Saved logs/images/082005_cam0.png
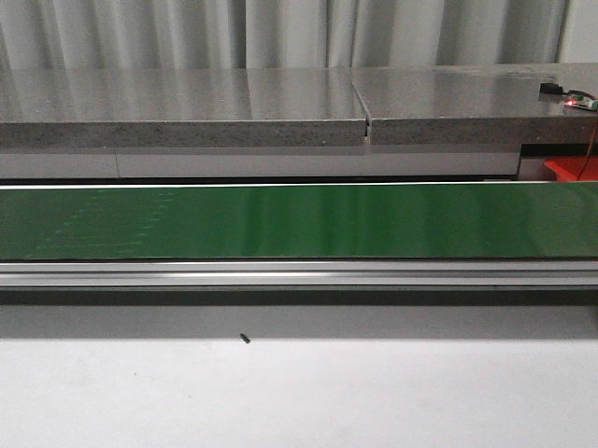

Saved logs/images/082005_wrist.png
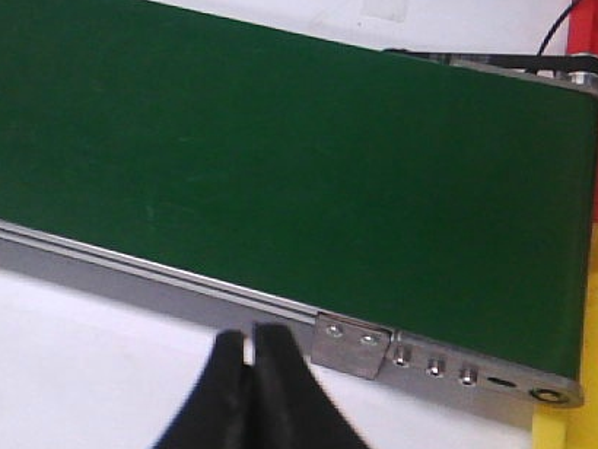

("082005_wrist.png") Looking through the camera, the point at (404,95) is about 36.8 centimeters away.
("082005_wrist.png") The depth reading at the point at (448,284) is 32.4 centimeters.
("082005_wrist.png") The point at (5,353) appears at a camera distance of 37.1 centimeters.
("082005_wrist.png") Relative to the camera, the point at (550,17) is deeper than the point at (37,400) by 12.7 centimeters.
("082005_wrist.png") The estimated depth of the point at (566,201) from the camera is 34.5 centimeters.
